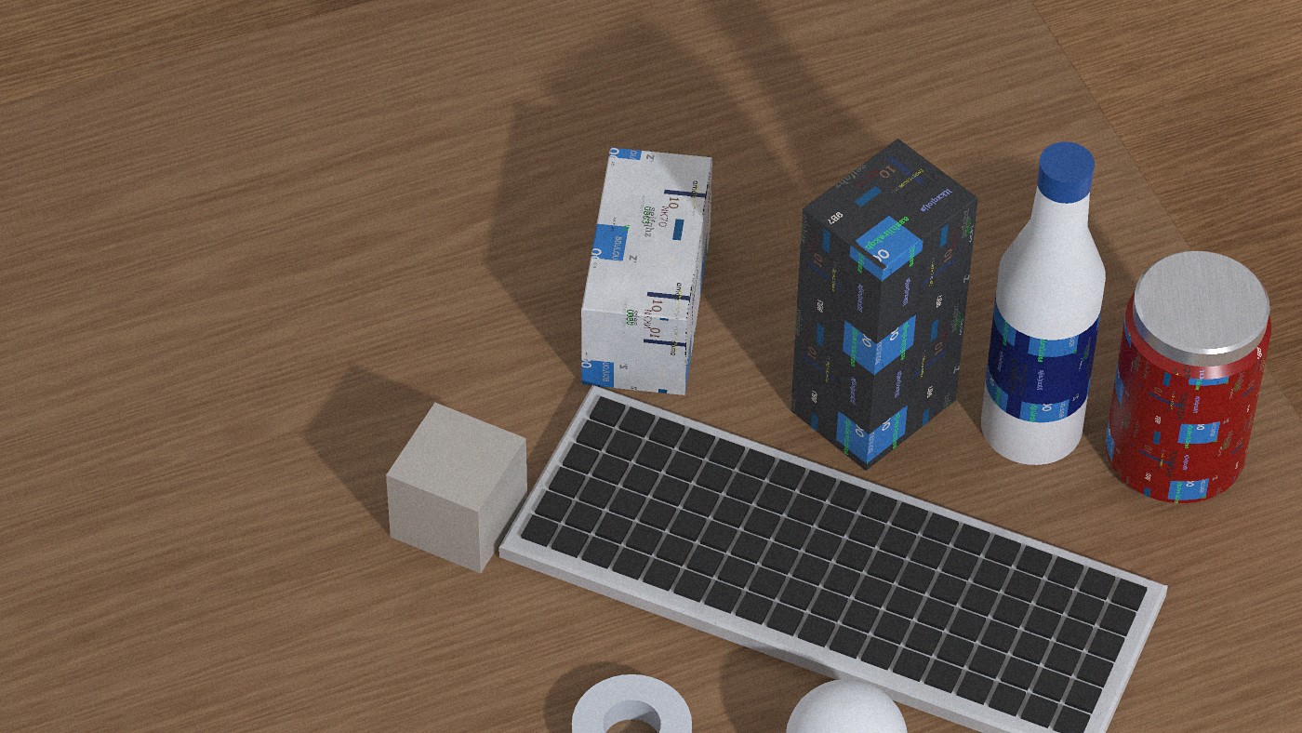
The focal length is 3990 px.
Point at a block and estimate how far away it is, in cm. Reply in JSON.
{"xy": [457, 487], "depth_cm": 224.5}
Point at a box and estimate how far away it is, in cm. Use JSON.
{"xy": [646, 271], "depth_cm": 233.1}
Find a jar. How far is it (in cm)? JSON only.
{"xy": [1189, 377], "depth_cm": 222.0}
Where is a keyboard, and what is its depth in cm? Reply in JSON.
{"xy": [833, 572], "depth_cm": 226.1}
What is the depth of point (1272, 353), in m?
3.498
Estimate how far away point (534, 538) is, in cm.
227.5
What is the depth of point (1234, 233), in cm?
358.6
